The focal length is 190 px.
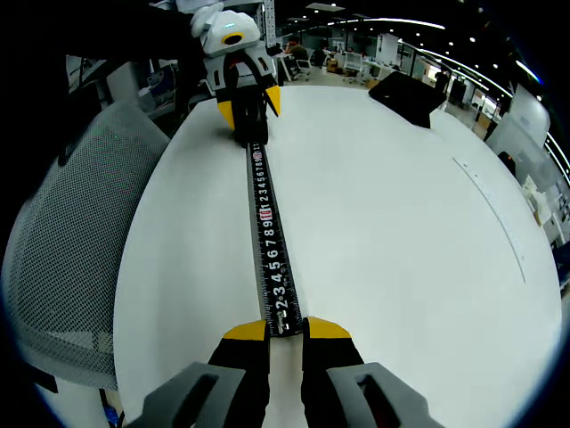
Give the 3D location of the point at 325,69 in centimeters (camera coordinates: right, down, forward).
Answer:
(91.7, -376.0, 329.6)

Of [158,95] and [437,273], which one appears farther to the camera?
[158,95]

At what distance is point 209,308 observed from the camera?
0.133 m

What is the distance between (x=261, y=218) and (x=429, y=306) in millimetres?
177

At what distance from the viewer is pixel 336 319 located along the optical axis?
0.414ft

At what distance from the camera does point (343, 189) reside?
19.9 cm

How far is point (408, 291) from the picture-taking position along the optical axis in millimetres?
132

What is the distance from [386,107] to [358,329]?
51.9 cm

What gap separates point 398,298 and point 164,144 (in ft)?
1.536

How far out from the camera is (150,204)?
20.2 cm

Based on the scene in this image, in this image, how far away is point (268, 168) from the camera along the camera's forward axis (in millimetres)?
213

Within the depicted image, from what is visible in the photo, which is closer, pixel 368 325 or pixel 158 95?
pixel 368 325

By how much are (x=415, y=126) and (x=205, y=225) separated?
0.469 m

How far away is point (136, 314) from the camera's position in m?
0.124

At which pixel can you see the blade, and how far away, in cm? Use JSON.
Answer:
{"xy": [268, 232], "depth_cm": 16.3}

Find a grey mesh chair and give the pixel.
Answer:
(81, 232)

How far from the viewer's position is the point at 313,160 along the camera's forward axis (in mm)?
229

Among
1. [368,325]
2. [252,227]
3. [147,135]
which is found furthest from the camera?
[147,135]

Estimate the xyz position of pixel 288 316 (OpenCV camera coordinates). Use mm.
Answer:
(1, 61, 118)
